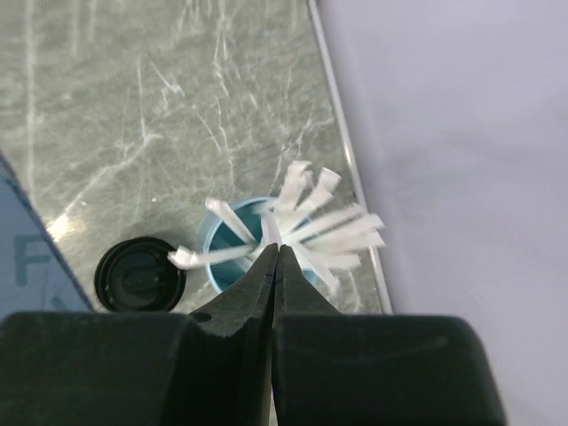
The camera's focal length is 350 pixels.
shallower of the surface at x=475, y=77 and the surface at x=398, y=346:
surface at x=398, y=346
measured depth of the surface at x=405, y=57 (cm):
39.9
the surface at x=461, y=88 vs the surface at x=465, y=317 closest:
surface at x=461, y=88
3D distance between the surface at x=398, y=346 and the surface at x=475, y=77 (cm):
36.2
